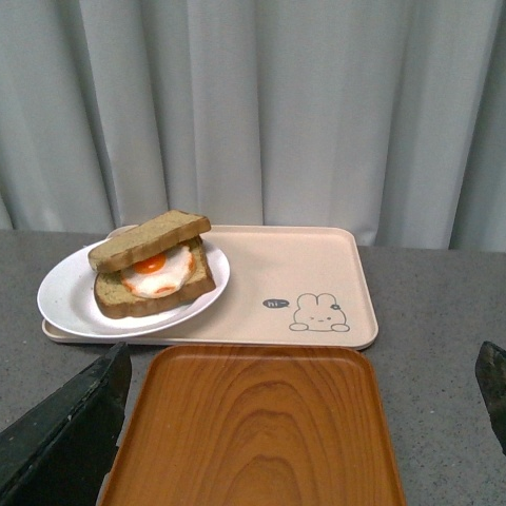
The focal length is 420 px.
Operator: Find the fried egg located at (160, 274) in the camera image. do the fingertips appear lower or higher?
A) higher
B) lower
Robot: B) lower
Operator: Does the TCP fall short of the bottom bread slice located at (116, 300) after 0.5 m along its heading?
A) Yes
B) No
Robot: B) No
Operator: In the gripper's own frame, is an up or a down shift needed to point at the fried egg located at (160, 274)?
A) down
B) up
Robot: A) down
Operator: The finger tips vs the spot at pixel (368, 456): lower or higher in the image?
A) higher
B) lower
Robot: A) higher
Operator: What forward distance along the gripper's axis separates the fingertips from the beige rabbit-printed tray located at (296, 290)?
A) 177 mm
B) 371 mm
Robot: B) 371 mm
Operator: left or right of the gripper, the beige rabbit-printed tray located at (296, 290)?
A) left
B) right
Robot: B) right
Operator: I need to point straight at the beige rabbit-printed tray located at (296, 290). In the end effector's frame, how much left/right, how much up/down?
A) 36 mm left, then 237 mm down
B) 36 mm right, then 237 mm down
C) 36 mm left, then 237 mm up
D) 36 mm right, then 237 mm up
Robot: B) 36 mm right, then 237 mm down
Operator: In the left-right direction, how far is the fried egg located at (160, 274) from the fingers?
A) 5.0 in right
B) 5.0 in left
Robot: B) 5.0 in left
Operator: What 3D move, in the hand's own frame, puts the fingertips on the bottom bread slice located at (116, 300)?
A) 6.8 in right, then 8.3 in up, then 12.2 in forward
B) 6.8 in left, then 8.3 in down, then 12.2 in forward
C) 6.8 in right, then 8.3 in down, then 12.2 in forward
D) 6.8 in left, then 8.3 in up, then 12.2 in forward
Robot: B) 6.8 in left, then 8.3 in down, then 12.2 in forward
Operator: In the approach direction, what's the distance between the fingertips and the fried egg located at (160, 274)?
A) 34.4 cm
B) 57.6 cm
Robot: A) 34.4 cm
